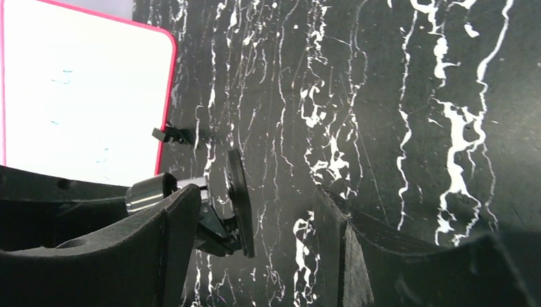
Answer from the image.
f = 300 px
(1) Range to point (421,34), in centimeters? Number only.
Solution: 22.1
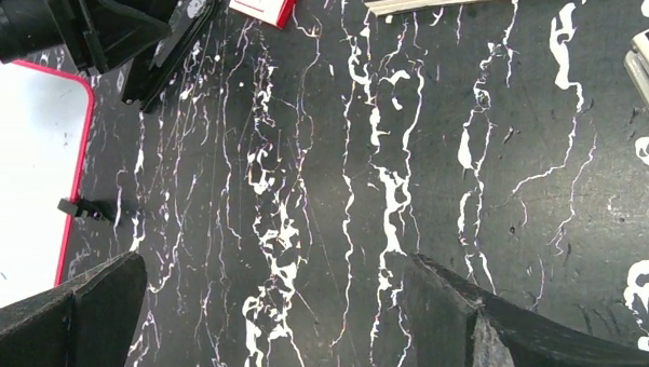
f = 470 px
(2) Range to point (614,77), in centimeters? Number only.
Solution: 28.0
